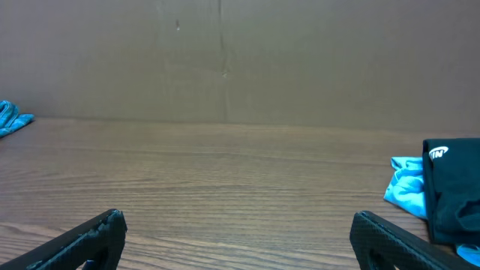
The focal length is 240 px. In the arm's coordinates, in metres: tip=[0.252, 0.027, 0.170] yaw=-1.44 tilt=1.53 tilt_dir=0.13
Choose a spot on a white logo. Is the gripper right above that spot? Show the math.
White logo: pixel (437, 152)
Spot straight below the gripper: below the picture
Error right in the picture ≈ 0.289 m
Error up in the picture ≈ 0.234 m
Picture right, in the arm's axes = (cos(yaw), sin(yaw)) = (cos(-1.44), sin(-1.44)) = (0.130, -0.991)
Picture up, in the arm's axes = (-sin(yaw), cos(yaw)) = (0.991, 0.130)
Move = error right * picture right + error up * picture up = 0.289 * (0.130, -0.991) + 0.234 * (0.991, 0.130) = (0.269, -0.256) m
Target = tip + move = (0.252, 0.027) + (0.269, -0.256) = (0.521, -0.229) m
Length of the move = sqrt(0.269^2 + (-0.256)^2) = 0.371 m
Lined up (within 0.02 m)? 0.371 >= 0.02, so no
